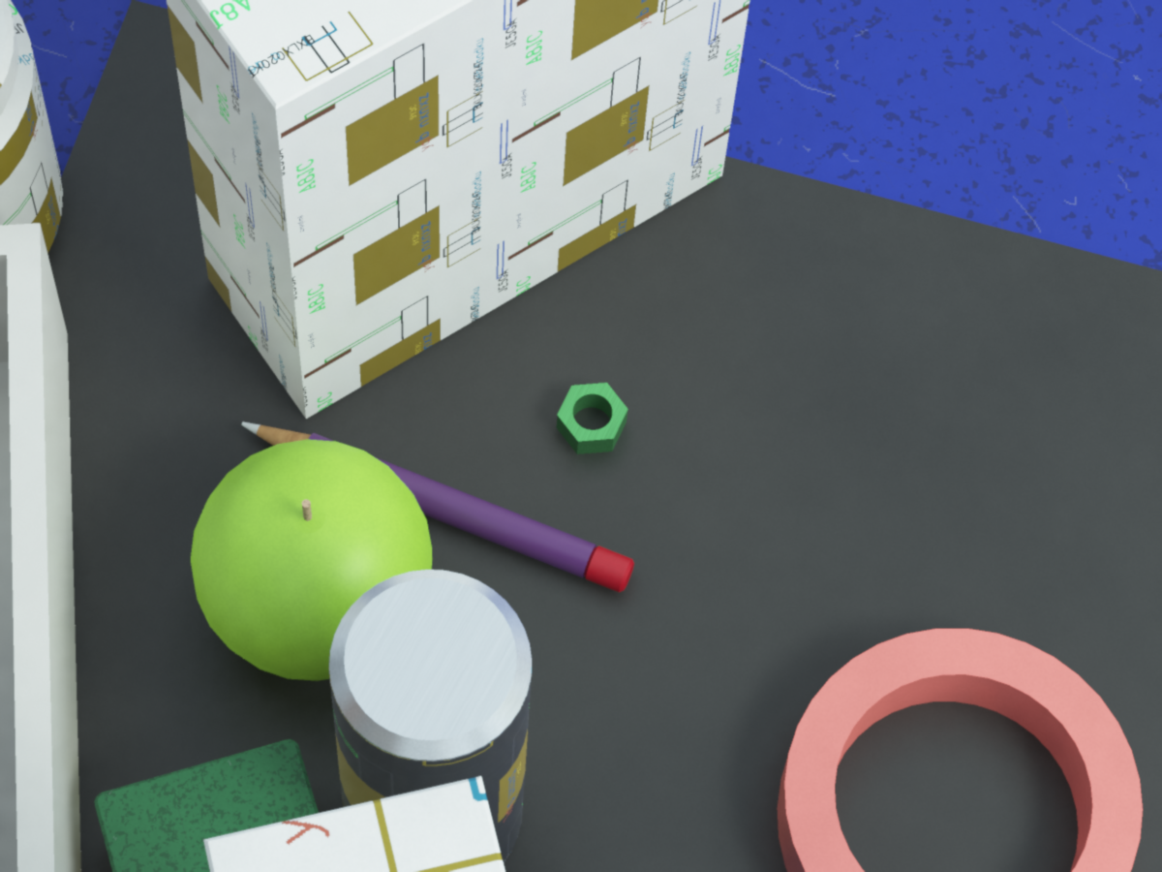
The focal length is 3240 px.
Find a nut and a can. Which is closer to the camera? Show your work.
Nut: pixel (592, 399), depth: about 101.8 cm
Can: pixel (433, 693), depth: about 84.1 cm
Compare the depths: 84.1 < 101.8
Answer: can
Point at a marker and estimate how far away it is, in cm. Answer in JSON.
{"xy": [496, 523], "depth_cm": 99.5}
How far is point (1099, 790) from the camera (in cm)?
95.3
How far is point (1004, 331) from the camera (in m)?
1.04
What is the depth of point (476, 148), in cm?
93.2
